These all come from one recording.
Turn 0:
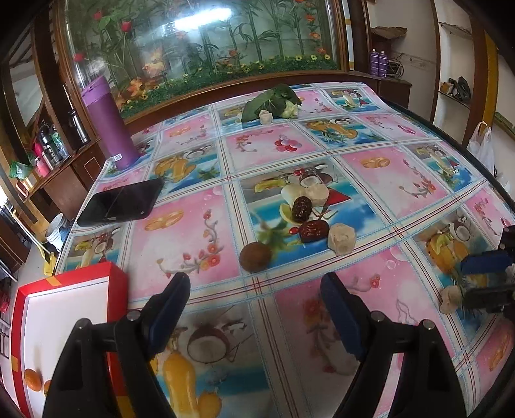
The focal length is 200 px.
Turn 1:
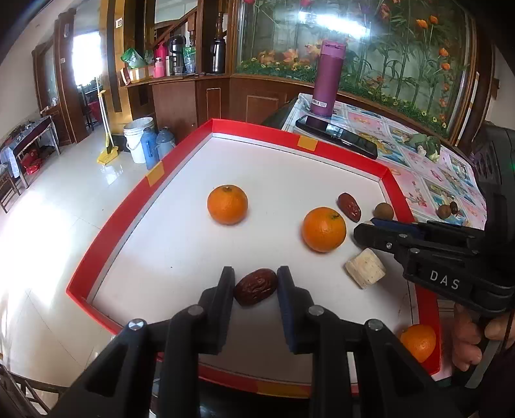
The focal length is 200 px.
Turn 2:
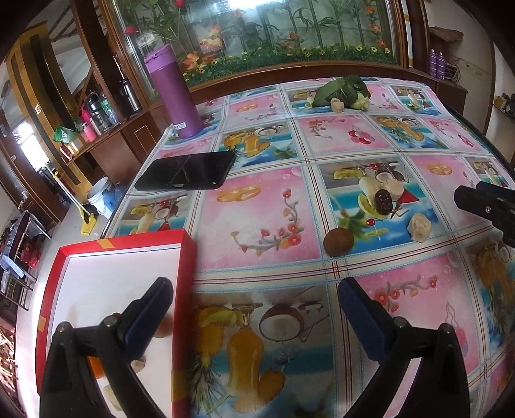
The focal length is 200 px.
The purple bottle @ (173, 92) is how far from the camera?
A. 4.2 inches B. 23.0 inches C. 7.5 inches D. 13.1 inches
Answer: D
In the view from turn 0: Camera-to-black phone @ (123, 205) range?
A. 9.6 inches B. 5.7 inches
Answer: A
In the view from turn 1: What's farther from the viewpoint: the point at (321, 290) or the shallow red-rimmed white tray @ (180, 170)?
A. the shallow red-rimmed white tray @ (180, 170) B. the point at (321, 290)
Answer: A
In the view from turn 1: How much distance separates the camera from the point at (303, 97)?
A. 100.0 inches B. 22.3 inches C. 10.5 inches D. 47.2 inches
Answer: B
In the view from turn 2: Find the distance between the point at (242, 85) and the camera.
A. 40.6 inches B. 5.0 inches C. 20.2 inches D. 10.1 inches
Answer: A
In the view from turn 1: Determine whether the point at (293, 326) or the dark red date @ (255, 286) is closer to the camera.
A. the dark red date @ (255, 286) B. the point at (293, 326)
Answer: B
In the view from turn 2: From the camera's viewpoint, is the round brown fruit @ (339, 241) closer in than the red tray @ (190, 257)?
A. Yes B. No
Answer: A
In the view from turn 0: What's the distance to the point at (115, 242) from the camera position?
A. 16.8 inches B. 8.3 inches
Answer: B
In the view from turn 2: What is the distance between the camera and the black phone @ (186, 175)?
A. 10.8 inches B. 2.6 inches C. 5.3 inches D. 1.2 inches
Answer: A
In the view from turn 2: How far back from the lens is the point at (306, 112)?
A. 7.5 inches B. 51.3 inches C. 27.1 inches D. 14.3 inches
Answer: D
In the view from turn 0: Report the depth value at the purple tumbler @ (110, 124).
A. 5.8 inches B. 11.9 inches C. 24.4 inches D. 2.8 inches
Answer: B
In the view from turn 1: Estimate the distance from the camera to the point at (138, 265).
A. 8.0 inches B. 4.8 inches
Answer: B
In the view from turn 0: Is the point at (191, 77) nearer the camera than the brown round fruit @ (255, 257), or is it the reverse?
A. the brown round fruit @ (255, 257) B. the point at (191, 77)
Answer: A
